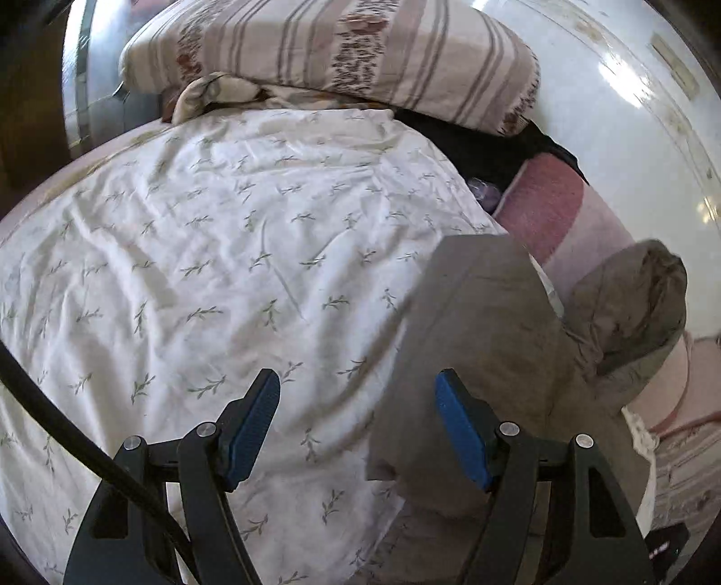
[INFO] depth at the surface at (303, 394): 0.173 m
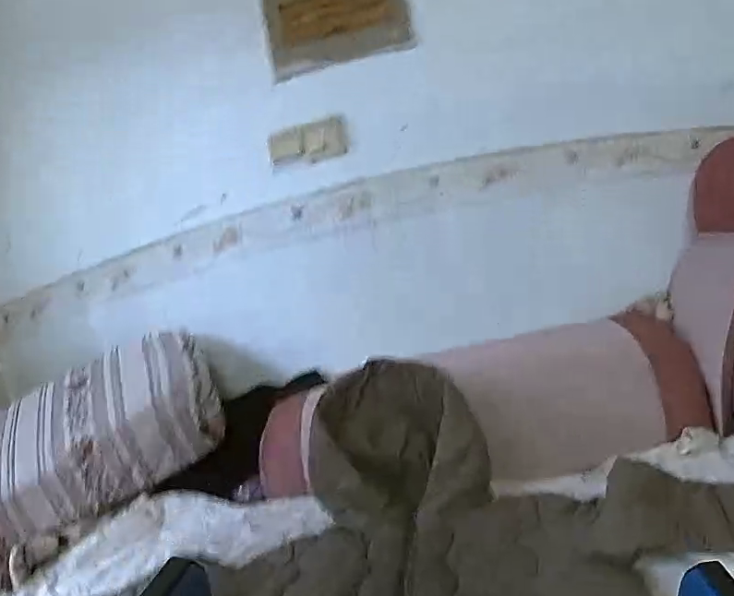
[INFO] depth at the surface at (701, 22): 1.065 m
